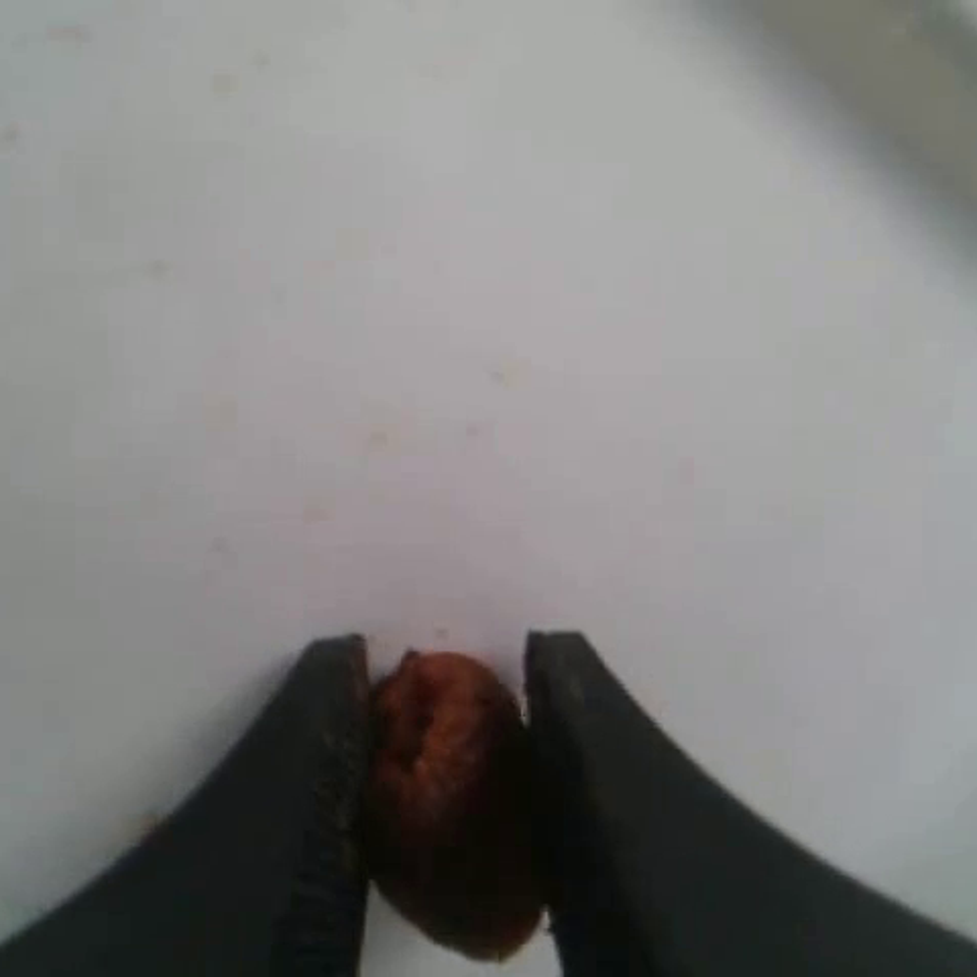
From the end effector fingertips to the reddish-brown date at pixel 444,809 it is 1.9 cm.
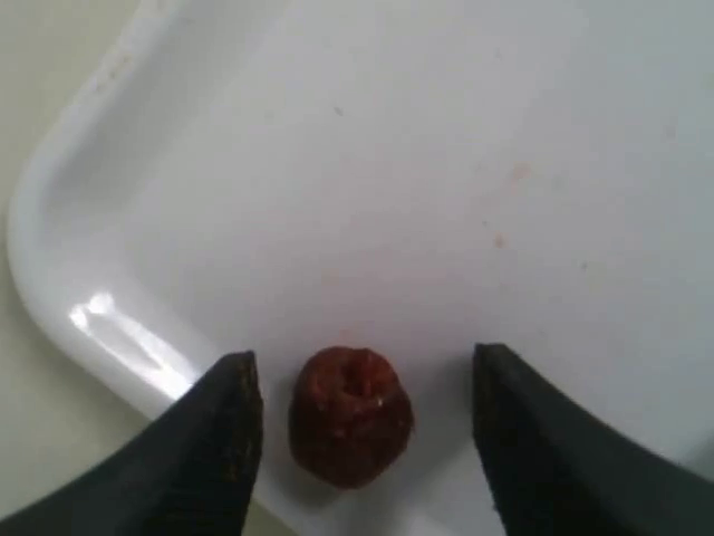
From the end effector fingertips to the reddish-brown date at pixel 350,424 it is 1.2 cm.
